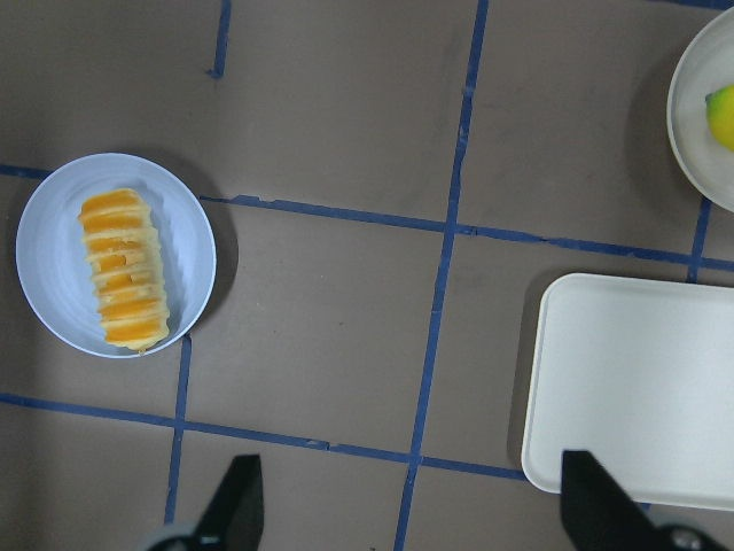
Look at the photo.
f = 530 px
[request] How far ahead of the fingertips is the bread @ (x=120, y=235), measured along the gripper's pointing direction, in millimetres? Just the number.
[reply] 343
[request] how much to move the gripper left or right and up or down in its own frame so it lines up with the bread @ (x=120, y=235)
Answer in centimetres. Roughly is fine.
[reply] 24 left, 6 up
